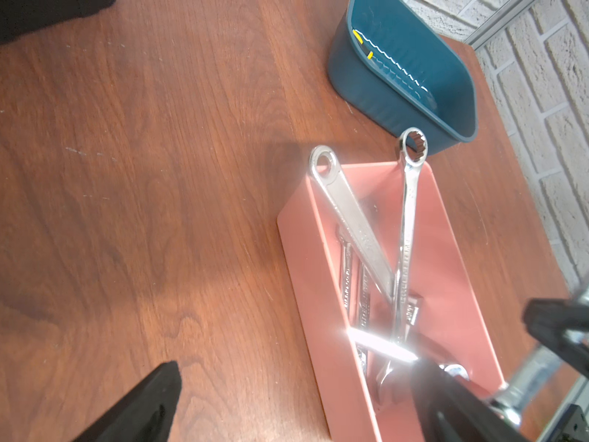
The wrench at (412, 164) right of the gripper?
A. Yes
B. No

A.

How big a vertical shift, in the tool frame, aims the gripper at the wrench at (412, 164)?
A. down 3 cm
B. up 3 cm

B.

